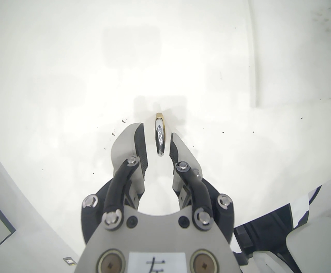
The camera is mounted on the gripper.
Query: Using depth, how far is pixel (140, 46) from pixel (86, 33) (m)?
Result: About 0.071 m apart.
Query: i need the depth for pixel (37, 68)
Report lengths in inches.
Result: Close to 6.1 in.
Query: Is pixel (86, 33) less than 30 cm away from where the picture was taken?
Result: Yes.
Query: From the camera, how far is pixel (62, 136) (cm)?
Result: It's 18.0 cm away.
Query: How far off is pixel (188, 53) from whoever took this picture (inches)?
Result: Depth: 5.9 in.
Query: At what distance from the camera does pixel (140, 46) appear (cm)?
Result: 15.0 cm or so.
